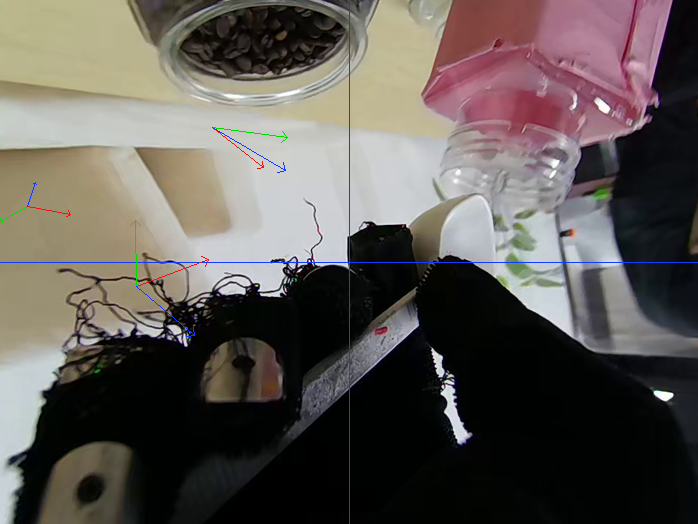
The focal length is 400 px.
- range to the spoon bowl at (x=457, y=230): 0.126 metres
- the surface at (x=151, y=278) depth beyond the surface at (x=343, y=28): 0.244 metres
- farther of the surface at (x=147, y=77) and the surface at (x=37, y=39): the surface at (x=147, y=77)
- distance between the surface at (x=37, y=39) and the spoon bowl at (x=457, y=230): 0.416 metres
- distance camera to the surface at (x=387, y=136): 0.777 metres
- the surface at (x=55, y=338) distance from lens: 0.359 metres
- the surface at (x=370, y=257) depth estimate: 0.116 metres
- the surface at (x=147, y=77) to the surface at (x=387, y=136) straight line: 0.462 metres
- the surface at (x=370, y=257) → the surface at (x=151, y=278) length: 0.386 metres
